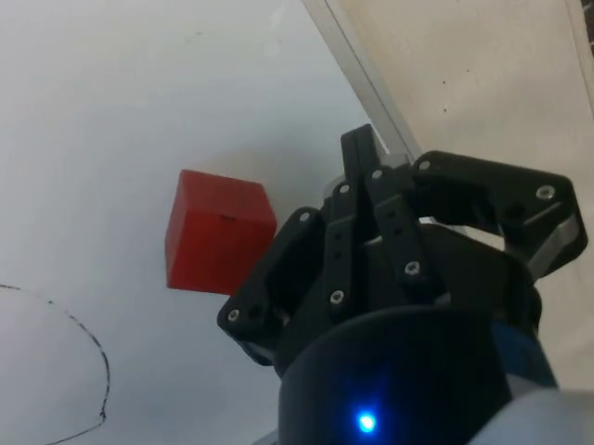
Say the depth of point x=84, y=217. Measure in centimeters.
32.5
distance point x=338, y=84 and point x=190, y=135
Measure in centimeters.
8.7
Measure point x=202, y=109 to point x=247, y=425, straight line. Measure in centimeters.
26.2
